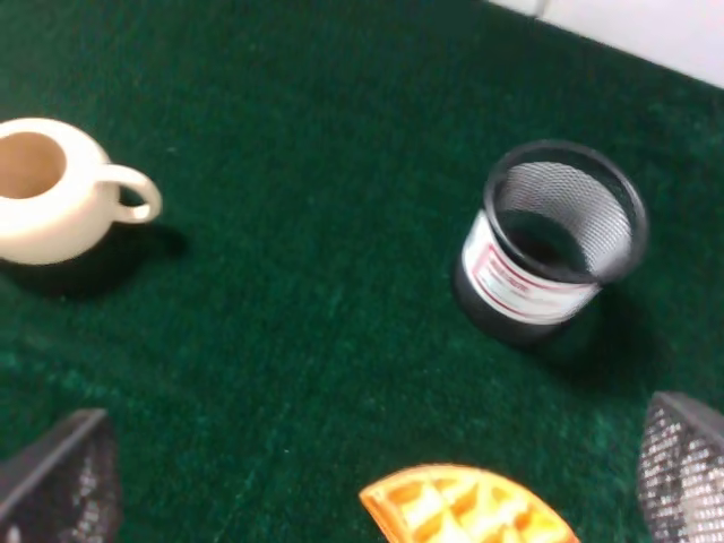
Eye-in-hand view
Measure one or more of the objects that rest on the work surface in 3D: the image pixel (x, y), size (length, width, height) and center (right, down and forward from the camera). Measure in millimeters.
- black mesh pen holder: [558, 223]; [86, 84, 95]; [104, -12, 411] mm

